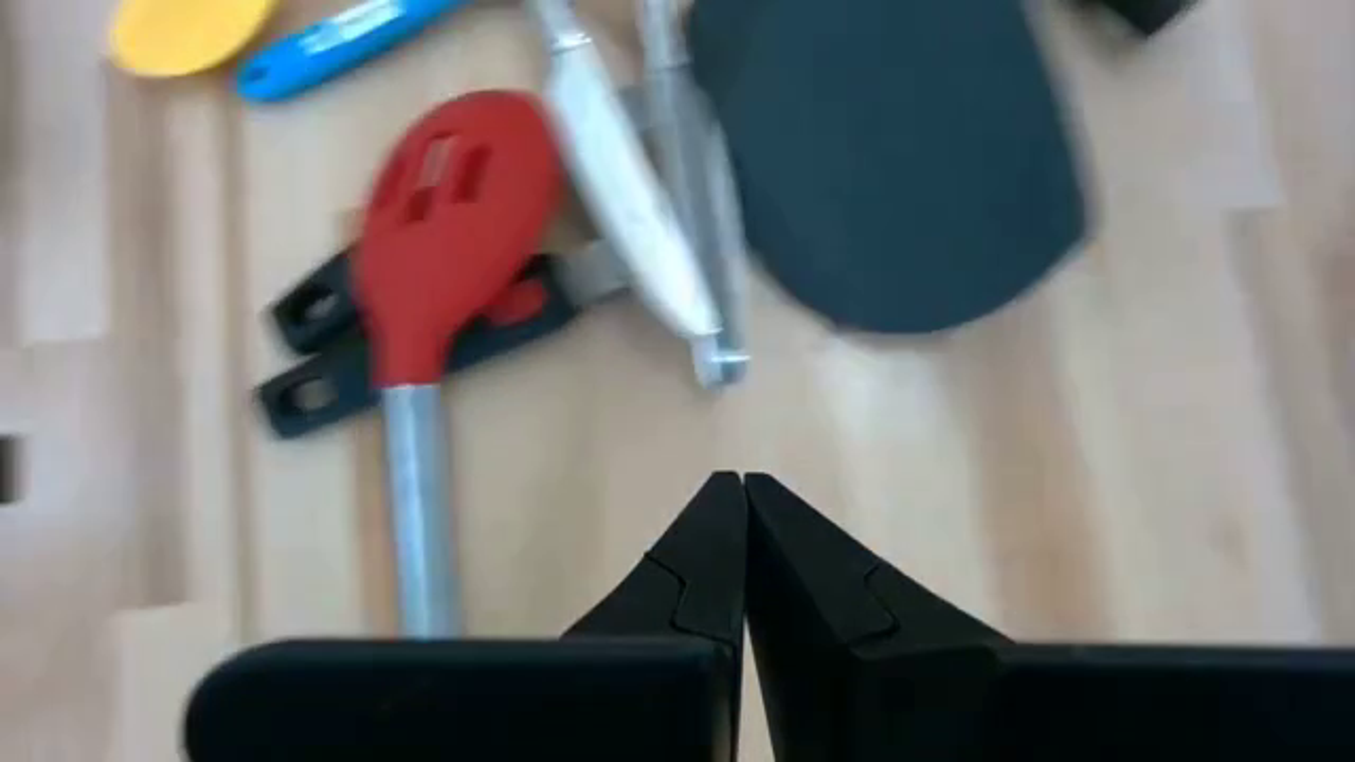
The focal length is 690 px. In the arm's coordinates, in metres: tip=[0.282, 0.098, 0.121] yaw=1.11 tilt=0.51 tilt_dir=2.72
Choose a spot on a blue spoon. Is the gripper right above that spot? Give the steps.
Blue spoon: pixel (360, 32)
Spot straight below the gripper: (718, 491)
Offset right in the image ≈ -0.134 m
Offset up in the image ≈ 0.170 m
Image right, in the arm's axes = (cos(yaw), sin(yaw)) = (cos(1.11), sin(1.11)) = (0.445, 0.896)
Image up, in the arm's axes = (-sin(yaw), cos(yaw)) = (-0.896, 0.445)
Move = offset right × image right + offset up × image up = -0.134 × (0.445, 0.896) + 0.170 × (-0.896, 0.445) = (-0.212, -0.044) m
New position = tip + move = (0.282, 0.098) + (-0.212, -0.044) = (0.070, 0.054) m
Length of the move = √((-0.212)² + (-0.044)²) = 0.217 m
Lined up (within 0.02 m)? 0.217 ≥ 0.02, so no
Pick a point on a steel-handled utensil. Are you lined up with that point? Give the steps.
Steel-handled utensil: pixel (462, 202)
Spot straight below the gripper: (718, 491)
Offset right in the image ≈ -0.077 m
Offset up in the image ≈ 0.086 m
Image right, in the arm's axes = (cos(yaw), sin(yaw)) = (cos(1.11), sin(1.11)) = (0.445, 0.896)
Image up, in the arm's axes = (-sin(yaw), cos(yaw)) = (-0.896, 0.445)
Move = offset right × image right + offset up × image up = -0.077 × (0.445, 0.896) + 0.086 × (-0.896, 0.445) = (-0.111, -0.031) m
New position = tip + move = (0.282, 0.098) + (-0.111, -0.031) = (0.171, 0.067) m
Length of the move = √((-0.111)² + (-0.031)²) = 0.115 m
Lined up (within 0.02 m)? 0.115 ≥ 0.02, so no
